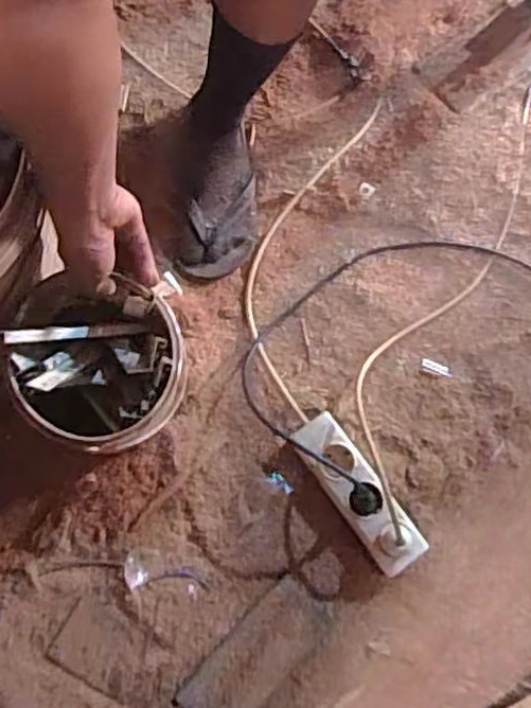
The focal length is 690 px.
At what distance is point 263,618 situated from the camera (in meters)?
0.821

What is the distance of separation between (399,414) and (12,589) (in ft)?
1.646

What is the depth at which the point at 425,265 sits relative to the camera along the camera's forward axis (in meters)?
0.957

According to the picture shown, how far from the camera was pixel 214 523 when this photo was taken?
2.782ft

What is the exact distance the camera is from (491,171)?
0.988 metres

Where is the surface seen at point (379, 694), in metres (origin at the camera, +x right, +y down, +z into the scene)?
(0.117, 0.361, 0.834)

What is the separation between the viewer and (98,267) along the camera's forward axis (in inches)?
25.12

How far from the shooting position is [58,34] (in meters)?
0.367

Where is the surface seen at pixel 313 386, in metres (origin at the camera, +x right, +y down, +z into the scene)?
(0.056, 0.033, 0.905)

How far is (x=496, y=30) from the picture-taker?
1.003 meters

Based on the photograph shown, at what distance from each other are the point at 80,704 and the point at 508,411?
0.595 m

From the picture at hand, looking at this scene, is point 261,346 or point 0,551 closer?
point 0,551

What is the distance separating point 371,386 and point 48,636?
1.560ft

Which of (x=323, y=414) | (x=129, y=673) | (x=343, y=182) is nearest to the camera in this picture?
(x=129, y=673)

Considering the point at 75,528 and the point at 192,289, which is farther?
the point at 192,289

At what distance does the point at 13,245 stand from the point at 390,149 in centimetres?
61.8

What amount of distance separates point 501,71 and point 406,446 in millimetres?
576

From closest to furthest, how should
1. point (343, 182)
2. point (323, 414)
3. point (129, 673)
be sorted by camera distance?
point (129, 673)
point (323, 414)
point (343, 182)

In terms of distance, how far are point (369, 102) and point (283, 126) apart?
0.444 feet

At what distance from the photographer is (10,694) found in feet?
2.411

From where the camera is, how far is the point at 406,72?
1009mm

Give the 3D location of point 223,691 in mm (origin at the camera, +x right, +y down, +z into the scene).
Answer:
(-52, 349, 789)
